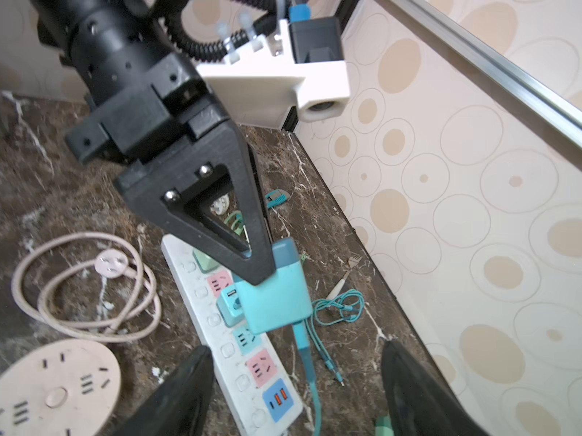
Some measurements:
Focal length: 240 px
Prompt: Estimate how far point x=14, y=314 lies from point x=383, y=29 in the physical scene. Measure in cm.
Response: Around 79.8 centimetres

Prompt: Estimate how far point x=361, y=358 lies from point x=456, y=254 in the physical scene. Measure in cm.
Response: Around 28.3 centimetres

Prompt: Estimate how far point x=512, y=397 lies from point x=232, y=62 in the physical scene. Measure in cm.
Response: Around 68.0 centimetres

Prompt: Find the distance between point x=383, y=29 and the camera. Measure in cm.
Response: Around 57.1 centimetres

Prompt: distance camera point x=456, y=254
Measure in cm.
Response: Around 50.5 centimetres

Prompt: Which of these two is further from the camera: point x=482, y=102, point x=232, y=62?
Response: Point x=482, y=102

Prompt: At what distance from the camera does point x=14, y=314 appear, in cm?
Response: Around 28.5 centimetres

